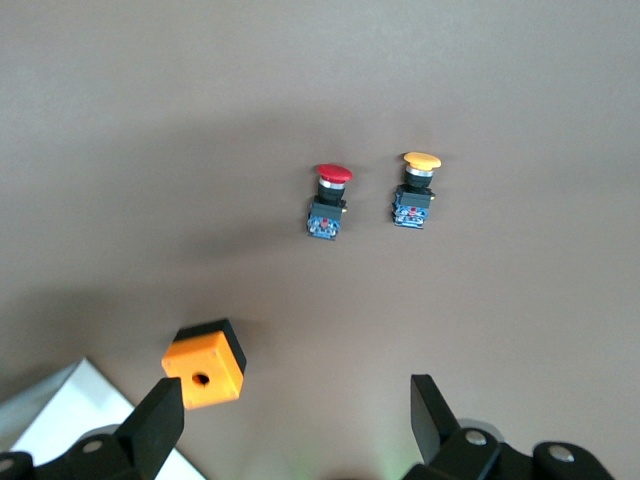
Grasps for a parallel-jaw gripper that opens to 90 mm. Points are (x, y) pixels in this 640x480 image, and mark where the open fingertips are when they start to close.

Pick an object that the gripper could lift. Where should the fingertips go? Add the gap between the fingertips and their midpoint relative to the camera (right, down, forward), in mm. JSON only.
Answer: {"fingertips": [[303, 195], [354, 204]], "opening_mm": 58, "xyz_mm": [8, -47, 434]}

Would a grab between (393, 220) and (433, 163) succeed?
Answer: No

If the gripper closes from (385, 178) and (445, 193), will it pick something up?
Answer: Yes

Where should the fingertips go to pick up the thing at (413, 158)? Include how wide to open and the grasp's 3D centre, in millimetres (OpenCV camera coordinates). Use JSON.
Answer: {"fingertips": [[387, 184], [440, 192]], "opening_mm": 61, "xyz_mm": [102, -59, 429]}

